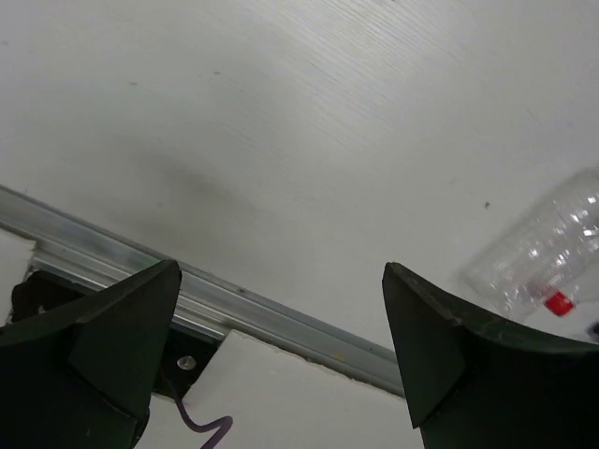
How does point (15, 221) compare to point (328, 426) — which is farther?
point (328, 426)

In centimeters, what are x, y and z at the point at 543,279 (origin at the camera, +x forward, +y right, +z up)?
(41.4, 28.6, -5.8)

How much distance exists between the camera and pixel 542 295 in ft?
1.310

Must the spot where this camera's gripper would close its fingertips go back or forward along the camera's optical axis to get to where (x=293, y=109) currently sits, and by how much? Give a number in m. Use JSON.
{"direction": "forward", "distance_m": 0.168}

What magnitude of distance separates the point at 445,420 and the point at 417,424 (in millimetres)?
24

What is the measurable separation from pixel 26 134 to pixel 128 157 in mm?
82

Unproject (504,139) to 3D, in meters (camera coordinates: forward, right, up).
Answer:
(0.349, 0.204, 0.085)

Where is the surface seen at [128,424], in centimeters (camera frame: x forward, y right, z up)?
(10.6, -4.8, -5.7)

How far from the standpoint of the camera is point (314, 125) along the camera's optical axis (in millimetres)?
325

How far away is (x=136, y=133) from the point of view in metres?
0.311

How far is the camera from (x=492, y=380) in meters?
0.067

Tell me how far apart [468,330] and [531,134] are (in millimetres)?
350

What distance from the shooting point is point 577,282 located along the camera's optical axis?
0.431 metres

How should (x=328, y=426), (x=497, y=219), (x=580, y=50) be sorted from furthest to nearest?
1. (x=328, y=426)
2. (x=497, y=219)
3. (x=580, y=50)

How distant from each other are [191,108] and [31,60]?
124 mm

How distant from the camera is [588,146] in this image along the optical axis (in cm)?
36.1

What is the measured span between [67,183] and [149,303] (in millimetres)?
260

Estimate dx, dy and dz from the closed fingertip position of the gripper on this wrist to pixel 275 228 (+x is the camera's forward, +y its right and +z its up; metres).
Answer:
(0.213, -0.011, 0.016)

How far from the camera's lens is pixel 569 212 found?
1.249 ft

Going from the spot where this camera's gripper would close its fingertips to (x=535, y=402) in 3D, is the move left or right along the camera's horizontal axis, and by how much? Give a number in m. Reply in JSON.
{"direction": "right", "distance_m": 0.044}

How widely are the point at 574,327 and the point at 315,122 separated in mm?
428

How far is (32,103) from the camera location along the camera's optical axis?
0.293 m

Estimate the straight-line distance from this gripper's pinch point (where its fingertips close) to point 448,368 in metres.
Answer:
0.078

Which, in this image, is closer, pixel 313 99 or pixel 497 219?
pixel 313 99

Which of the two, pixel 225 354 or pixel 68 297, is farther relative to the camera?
pixel 225 354

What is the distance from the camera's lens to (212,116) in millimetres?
313

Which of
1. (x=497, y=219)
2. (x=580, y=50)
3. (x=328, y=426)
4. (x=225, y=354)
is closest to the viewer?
(x=580, y=50)
